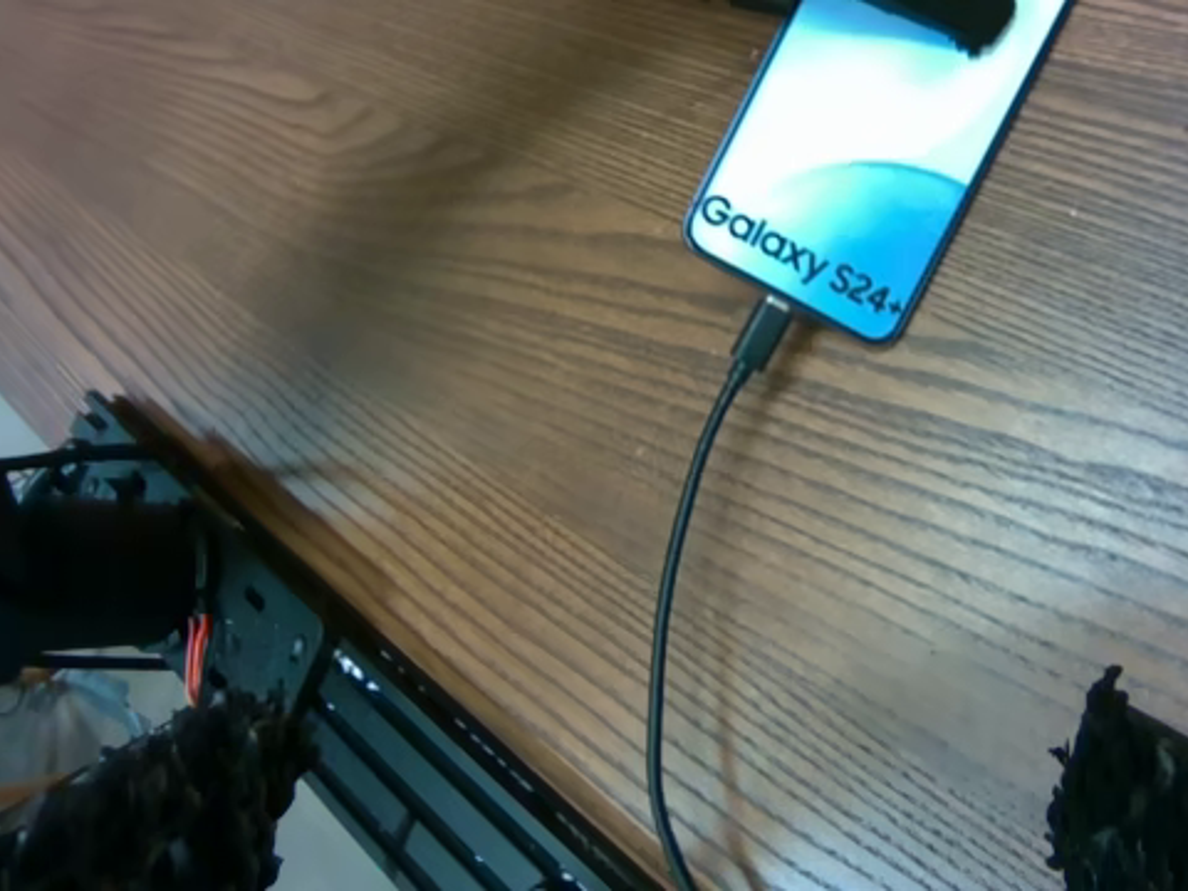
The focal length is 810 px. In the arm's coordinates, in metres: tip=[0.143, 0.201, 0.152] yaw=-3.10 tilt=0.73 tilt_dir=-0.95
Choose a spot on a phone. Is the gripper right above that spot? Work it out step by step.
Phone: pixel (867, 132)
Going straight down, the gripper lands at: (926, 639)
Offset right in the picture ~ -0.010 m
Offset up in the picture ~ 0.162 m
Picture right, in the arm's axes = (cos(yaw), sin(yaw)) = (cos(-3.10), sin(-3.10)) = (-0.999, -0.042)
Picture up, in the arm's axes = (-sin(yaw), cos(yaw)) = (0.042, -0.999)
Move = offset right * picture right + offset up * picture up = -0.010 * (-0.999, -0.042) + 0.162 * (0.042, -0.999) = (0.017, -0.161) m
Target = tip + move = (0.143, 0.201) + (0.017, -0.161) = (0.160, 0.040) m
Distance to move = sqrt(0.017**2 + (-0.161)**2) = 0.162 m
Lined up (within 0.02 m)? 0.162 >= 0.02, so no
